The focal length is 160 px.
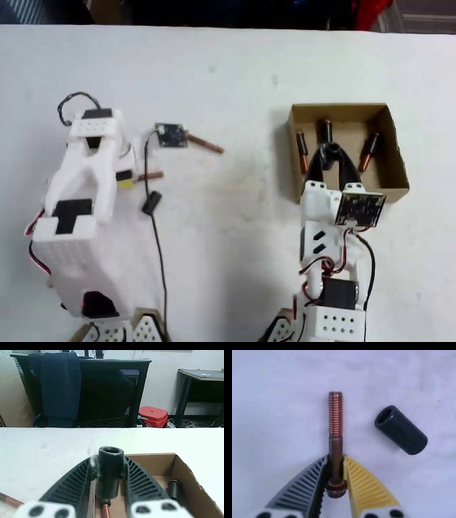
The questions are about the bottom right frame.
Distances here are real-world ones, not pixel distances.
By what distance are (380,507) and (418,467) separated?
0.226 feet

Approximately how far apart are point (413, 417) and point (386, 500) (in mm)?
64

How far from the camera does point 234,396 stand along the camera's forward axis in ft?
0.353

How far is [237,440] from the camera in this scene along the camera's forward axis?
11.9 cm

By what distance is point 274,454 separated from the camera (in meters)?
0.125

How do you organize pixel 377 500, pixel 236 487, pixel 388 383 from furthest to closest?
1. pixel 236 487
2. pixel 388 383
3. pixel 377 500

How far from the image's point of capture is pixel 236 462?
12.6cm

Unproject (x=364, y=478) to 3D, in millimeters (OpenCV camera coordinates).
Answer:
(13, 29, 104)

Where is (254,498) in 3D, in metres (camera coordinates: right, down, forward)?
(-0.081, 0.057, 0.141)

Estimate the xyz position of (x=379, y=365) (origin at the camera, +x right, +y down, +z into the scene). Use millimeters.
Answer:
(23, -45, 103)

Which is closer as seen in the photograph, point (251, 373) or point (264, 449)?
point (251, 373)

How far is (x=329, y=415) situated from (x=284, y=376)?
0.127 ft

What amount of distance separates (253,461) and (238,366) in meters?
0.070

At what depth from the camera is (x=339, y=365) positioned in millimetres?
103

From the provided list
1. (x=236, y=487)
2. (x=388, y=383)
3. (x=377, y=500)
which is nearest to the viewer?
(x=377, y=500)

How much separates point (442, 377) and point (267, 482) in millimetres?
157

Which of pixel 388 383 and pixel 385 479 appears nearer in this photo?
pixel 388 383

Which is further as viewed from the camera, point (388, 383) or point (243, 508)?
point (243, 508)

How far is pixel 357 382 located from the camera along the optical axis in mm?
107

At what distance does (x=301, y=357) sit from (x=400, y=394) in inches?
2.77

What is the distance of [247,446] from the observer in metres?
0.121

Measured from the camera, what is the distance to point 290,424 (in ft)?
0.381

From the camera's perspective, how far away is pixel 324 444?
0.123 metres
